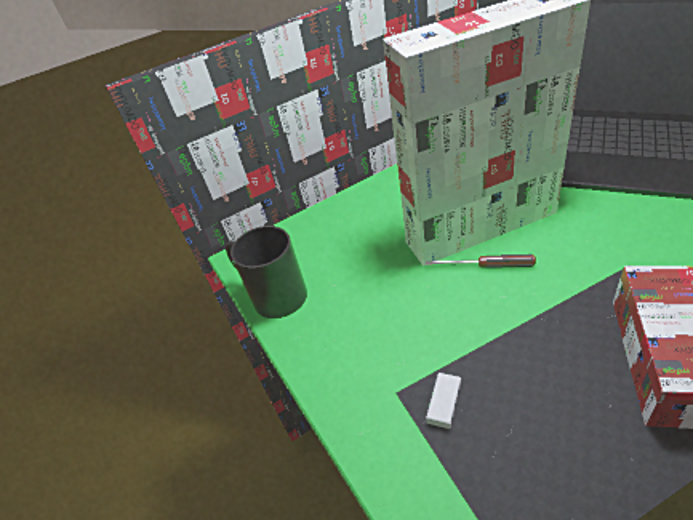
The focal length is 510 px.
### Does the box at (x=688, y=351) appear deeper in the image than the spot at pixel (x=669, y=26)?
No.

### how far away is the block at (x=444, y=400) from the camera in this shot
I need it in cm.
53.8 centimeters.

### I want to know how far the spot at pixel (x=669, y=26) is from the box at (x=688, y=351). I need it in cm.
57.2 centimeters.

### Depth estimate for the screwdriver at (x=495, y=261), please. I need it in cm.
66.6 centimeters.

